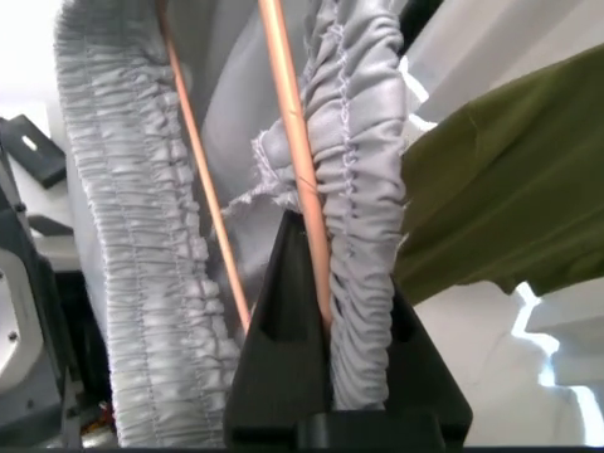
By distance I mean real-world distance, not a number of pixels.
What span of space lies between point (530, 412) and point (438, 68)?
1146mm

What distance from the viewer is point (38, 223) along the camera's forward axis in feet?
2.608

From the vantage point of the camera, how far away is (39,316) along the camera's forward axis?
14.85 inches

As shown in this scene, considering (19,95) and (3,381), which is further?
(19,95)

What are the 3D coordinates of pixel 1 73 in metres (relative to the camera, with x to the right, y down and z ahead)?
(-0.839, -0.428, 1.085)

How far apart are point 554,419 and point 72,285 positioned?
1.377 metres

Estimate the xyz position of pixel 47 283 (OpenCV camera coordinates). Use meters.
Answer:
(-0.281, 0.063, 0.433)

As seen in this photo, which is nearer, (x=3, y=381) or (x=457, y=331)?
(x=3, y=381)

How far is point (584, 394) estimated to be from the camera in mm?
1273

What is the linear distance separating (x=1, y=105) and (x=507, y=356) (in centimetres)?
163.3

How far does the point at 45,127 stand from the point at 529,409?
1615mm

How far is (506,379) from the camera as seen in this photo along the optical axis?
1.243 m

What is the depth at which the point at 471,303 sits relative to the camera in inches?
50.73

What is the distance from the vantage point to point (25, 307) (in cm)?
36.9

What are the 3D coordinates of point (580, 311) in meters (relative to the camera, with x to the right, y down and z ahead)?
(0.789, 0.241, 1.166)

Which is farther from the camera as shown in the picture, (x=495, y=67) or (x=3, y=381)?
(x=495, y=67)

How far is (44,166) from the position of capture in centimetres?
99.3

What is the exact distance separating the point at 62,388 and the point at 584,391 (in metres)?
1.465

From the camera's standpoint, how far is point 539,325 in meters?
1.271

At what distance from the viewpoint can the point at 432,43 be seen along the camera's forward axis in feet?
4.708

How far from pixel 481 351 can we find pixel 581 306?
30.2cm
